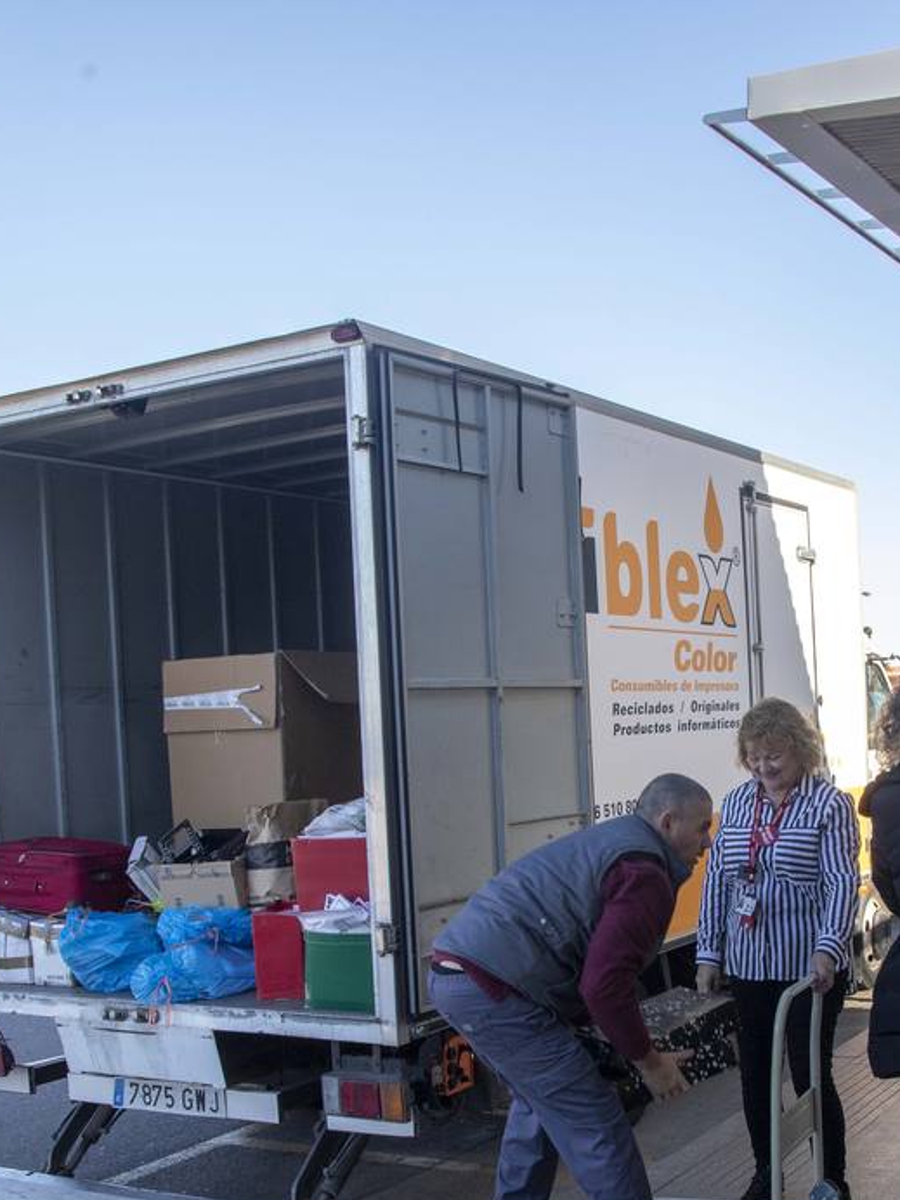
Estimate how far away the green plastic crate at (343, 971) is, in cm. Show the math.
Opposite edges: (338, 932), (338, 1012)
Physical size ~ 28.2 cm
Apparent size = 1012 - 932 = 80 px
Focal length ~ 1570 px
Depth = focal length * physical size / apparent size = 1570 * 28.2 / 80 = 553.4 cm
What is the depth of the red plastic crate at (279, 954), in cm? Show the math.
Opposite edges: (277, 907), (280, 1002)
Physical size ~ 34.5 cm
Apparent size = sqrt((280 - 277)**2 + (1002 - 907)**2) = 95 px
Depth = focal length * physical size / apparent size = 1570 * 34.5 / 95 = 570.2 cm
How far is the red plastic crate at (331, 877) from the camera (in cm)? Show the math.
Opposite edges: (293, 873), (369, 873)
Physical size ~ 27.4 cm
Apparent size = 369 - 293 = 76 px
Depth = focal length * physical size / apparent size = 1570 * 27.4 / 76 = 566.0 cm
